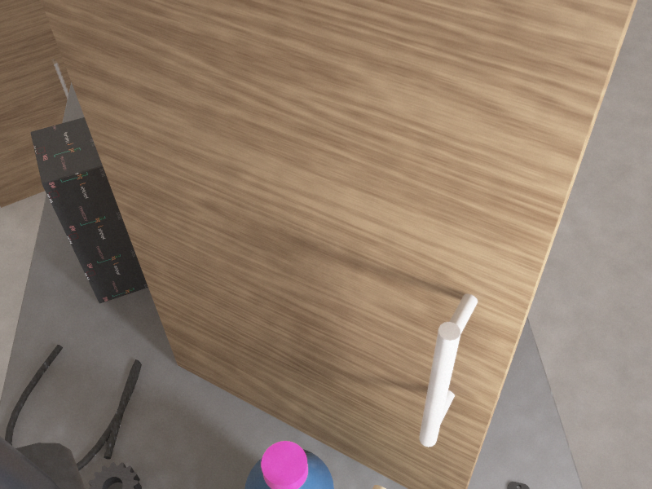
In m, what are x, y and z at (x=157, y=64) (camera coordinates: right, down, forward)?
(-0.088, -0.094, 0.371)

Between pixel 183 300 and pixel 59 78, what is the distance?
5.032 feet

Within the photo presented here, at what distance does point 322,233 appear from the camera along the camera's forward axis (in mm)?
402

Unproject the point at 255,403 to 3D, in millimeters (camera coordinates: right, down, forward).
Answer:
(-65, 146, 651)

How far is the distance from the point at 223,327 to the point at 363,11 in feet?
1.124

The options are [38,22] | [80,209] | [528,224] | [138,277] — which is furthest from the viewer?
[38,22]

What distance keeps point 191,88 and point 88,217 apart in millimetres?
320

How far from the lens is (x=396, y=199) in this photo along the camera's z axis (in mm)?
348

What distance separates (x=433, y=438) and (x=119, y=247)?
39.0cm

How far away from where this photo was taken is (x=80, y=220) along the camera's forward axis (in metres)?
0.648

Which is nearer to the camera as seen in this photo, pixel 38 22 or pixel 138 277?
pixel 138 277

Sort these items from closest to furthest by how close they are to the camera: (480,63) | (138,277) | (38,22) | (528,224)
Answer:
1. (480,63)
2. (528,224)
3. (138,277)
4. (38,22)

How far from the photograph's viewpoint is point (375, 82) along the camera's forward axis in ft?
0.991

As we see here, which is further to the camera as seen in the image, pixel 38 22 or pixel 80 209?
pixel 38 22

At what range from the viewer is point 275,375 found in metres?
0.582

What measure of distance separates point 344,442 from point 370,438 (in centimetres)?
4.4

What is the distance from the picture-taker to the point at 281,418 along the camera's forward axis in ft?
2.115

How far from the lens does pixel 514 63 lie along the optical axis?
0.261m

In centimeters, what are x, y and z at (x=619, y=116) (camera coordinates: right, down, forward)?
(95.7, -41.6, 230.7)

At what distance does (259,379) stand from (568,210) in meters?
1.651

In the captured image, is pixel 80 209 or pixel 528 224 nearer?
pixel 528 224

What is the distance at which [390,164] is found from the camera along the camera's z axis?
33.3cm

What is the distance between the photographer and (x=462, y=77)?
277 millimetres
